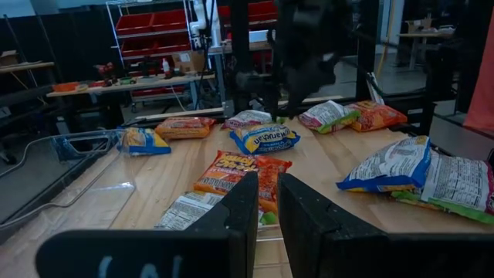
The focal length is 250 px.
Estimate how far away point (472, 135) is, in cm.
269.2
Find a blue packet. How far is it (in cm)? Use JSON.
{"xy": [391, 171], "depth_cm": 34.5}
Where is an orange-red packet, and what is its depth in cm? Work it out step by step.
Pixel: (179, 127)
Endpoints: (156, 127), (209, 127)
Size in the image = 209 - 156 = 53 px
Actual size: about 14.3 cm
Depth = focal length * actual size / size in the image = 250 * 14.3 / 53 = 67.5 cm
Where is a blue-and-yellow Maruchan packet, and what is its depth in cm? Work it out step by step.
Pixel: (259, 139)
Endpoints: (236, 143), (295, 133)
Size in the image = sqrt((295 - 236)^2 + (143 - 133)^2) = 60 px
Actual size: about 13.0 cm
Depth = focal length * actual size / size in the image = 250 * 13.0 / 60 = 54.2 cm
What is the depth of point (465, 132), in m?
2.783
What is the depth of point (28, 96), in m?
3.288
